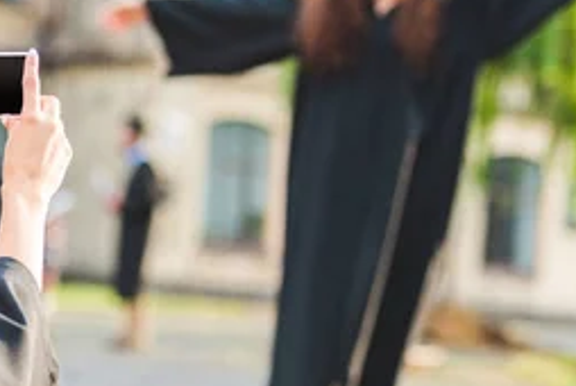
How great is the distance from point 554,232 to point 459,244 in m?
1.75

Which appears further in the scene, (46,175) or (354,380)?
(354,380)

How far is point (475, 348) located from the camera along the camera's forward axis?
56.2ft

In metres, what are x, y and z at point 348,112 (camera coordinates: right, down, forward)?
(0.19, -0.26, 5.72)

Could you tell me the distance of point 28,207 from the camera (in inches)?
94.1

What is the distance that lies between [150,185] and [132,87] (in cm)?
1230

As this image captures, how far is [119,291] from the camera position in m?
14.0

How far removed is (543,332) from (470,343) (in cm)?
992

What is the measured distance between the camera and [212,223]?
85.3 ft

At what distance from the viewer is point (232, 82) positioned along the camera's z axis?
26.2 meters

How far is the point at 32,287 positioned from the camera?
7.66 feet

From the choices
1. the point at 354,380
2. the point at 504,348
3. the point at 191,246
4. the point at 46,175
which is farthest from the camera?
the point at 191,246

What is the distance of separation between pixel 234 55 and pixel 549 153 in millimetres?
9101

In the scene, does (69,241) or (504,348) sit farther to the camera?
(69,241)

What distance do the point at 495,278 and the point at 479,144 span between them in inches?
526

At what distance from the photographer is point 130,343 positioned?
14222 millimetres

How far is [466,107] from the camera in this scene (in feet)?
19.1

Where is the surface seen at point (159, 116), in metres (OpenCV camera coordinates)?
(-1.82, -1.08, 25.56)

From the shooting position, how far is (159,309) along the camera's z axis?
72.6 ft

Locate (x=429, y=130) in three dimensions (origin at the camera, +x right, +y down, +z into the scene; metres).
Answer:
(0.45, -0.20, 5.76)

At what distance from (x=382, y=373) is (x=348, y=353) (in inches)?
5.6

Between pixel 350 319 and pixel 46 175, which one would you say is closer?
pixel 46 175

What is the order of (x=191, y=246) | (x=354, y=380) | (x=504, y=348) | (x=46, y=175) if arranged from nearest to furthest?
1. (x=46, y=175)
2. (x=354, y=380)
3. (x=504, y=348)
4. (x=191, y=246)
